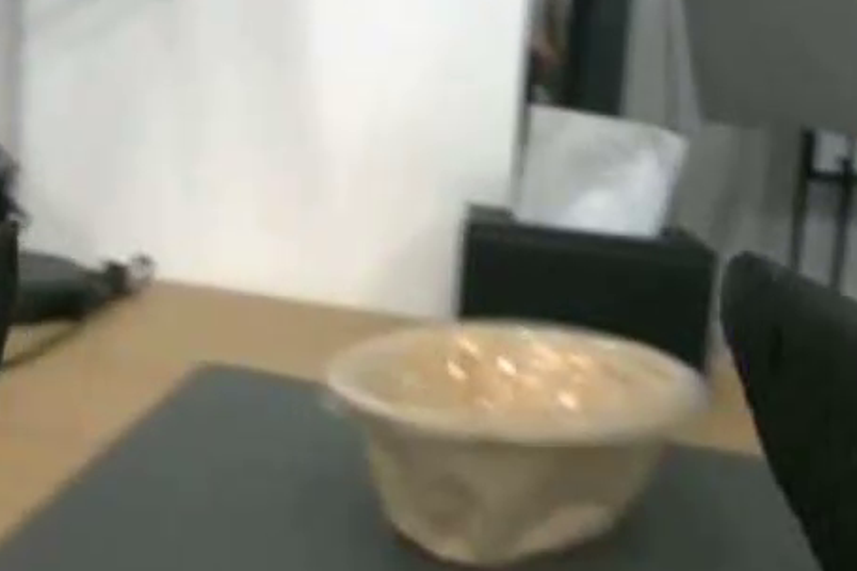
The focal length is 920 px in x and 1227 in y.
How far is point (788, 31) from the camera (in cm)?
180.3
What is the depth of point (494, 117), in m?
0.877
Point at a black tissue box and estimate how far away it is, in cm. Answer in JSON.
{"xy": [633, 287], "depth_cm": 71.3}
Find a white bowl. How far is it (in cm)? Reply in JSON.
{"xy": [515, 434], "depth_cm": 40.7}
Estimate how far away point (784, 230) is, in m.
2.823
